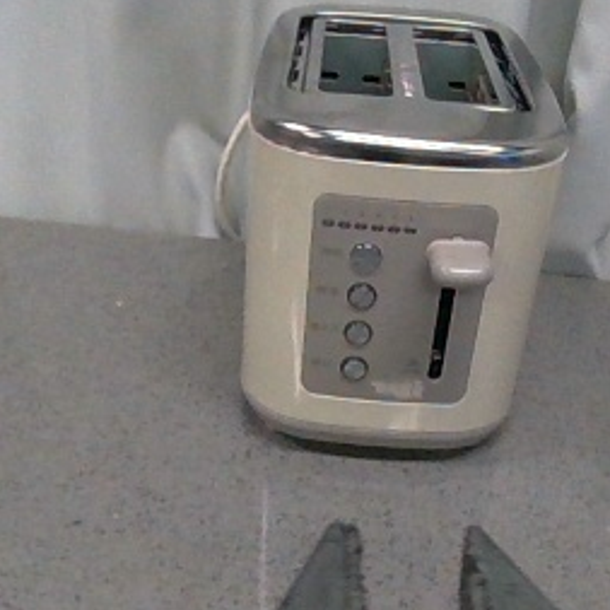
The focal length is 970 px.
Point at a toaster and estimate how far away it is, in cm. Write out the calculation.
Location: (367, 297)
Endpoints: (246, 214), (544, 243)
Size in pixels = sqrt((544 - 246)^2 + (243 - 214)^2) = 299 px
Actual size: about 14.2 cm
Depth = focal length * actual size / size in pixels = 970 * 14.2 / 299 = 46.1 cm
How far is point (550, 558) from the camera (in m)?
0.468
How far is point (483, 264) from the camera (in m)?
0.430
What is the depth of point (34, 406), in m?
0.548
